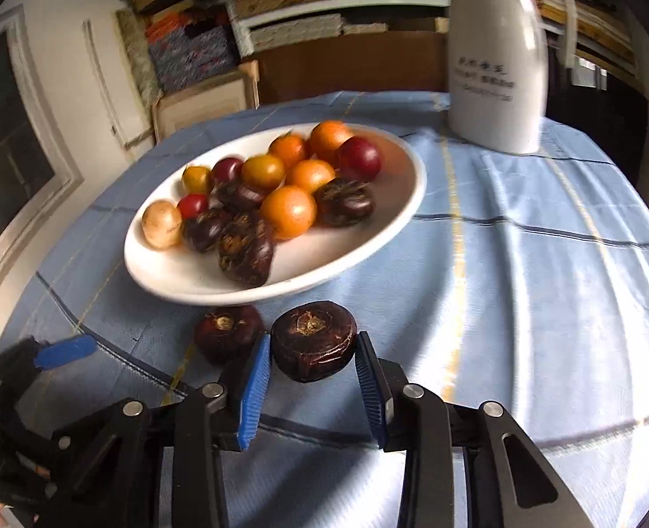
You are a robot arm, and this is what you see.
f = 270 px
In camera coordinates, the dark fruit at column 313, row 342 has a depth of 4.4 inches.
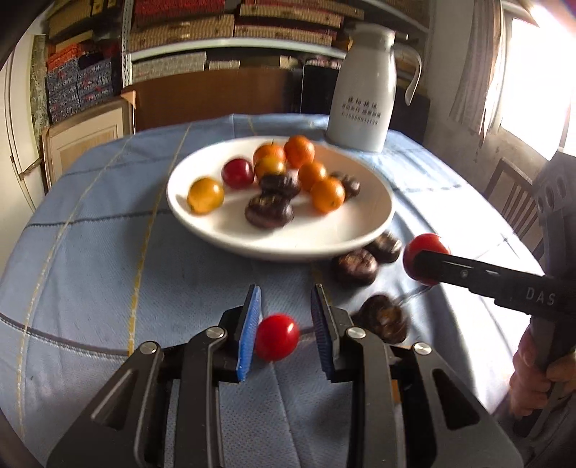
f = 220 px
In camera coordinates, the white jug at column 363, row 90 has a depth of 13.8 inches.
